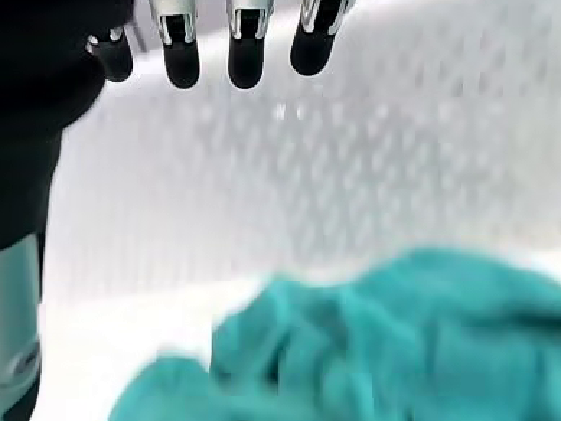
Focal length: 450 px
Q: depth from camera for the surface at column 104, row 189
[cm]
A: Around 27.4cm.
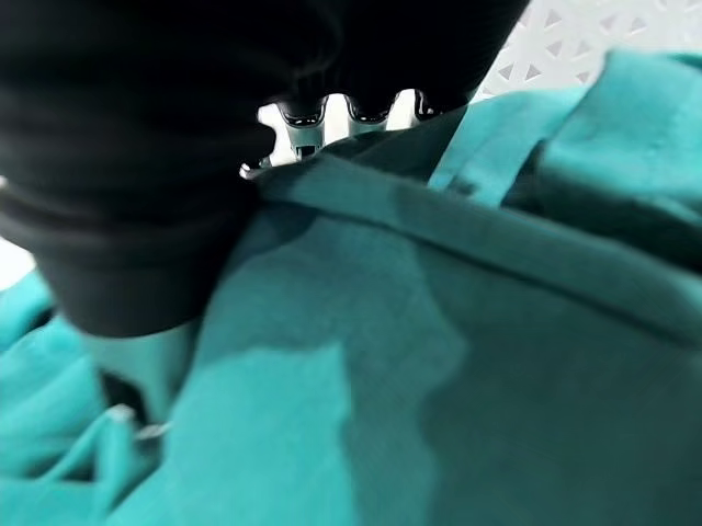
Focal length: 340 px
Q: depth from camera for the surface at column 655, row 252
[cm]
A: Around 8.3cm.
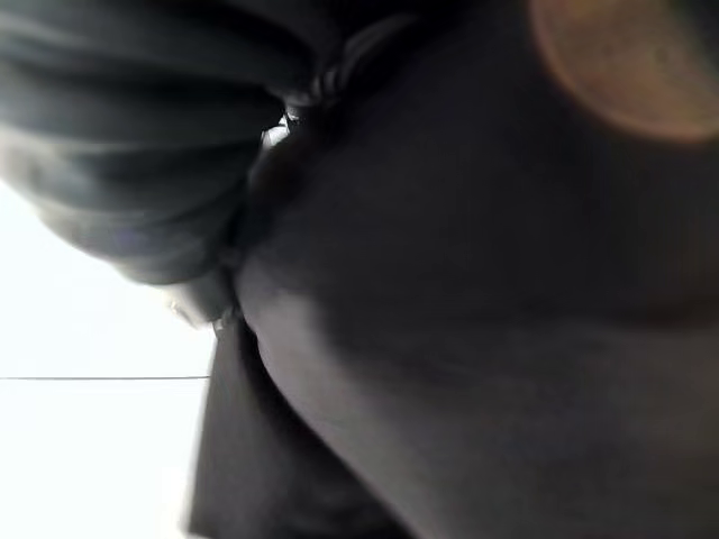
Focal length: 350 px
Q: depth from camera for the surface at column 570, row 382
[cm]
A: Around 6.4cm.
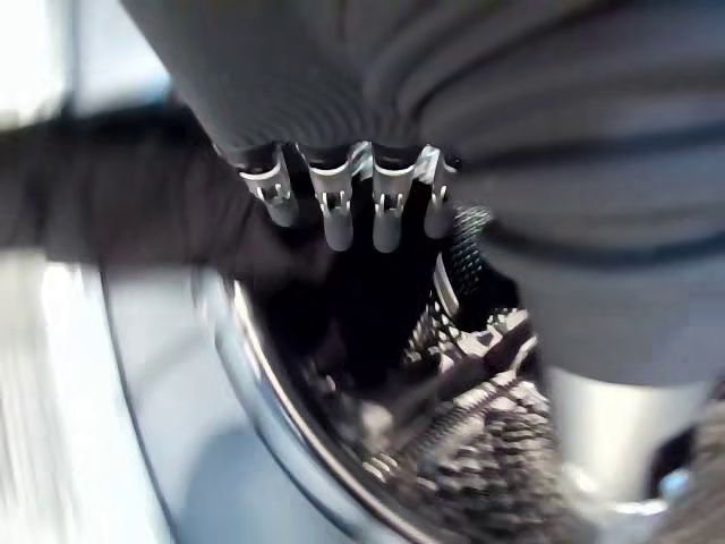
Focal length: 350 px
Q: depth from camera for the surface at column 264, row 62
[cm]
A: Around 6.6cm.
